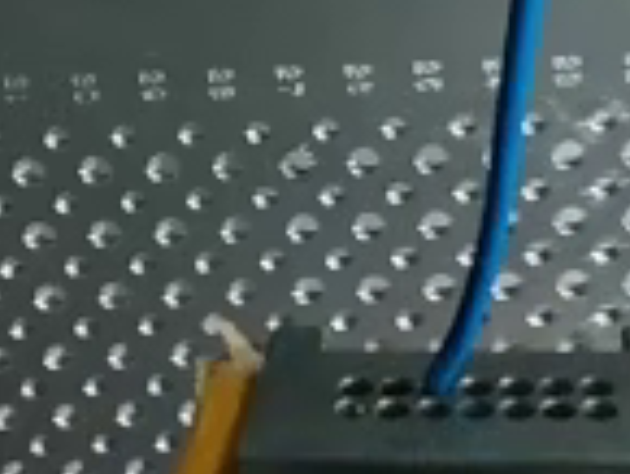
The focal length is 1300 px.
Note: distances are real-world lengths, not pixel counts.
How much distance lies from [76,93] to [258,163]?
0.056 metres

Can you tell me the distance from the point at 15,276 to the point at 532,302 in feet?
0.519

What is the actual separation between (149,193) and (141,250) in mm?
18

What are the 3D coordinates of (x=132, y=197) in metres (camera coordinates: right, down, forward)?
(-0.054, -0.012, 0.401)

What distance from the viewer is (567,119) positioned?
368mm

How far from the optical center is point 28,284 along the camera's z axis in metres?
0.412

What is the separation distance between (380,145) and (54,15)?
3.92 inches

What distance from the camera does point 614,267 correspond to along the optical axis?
14.97 inches

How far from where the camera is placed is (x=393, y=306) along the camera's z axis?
1.298 ft

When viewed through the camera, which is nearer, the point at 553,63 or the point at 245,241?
the point at 553,63

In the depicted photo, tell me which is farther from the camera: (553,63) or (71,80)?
(71,80)

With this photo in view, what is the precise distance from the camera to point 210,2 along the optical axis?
37.4cm

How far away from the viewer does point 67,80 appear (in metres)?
0.389

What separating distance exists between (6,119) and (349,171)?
102 millimetres

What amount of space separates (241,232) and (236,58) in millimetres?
54

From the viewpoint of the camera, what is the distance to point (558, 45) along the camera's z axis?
0.362m

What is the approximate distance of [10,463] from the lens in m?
0.434

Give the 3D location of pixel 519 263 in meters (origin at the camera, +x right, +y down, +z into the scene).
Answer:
(0.060, 0.008, 0.383)

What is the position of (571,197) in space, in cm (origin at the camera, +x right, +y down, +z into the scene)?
(7.5, -1.1, 37.5)

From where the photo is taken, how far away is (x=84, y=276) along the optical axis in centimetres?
40.8
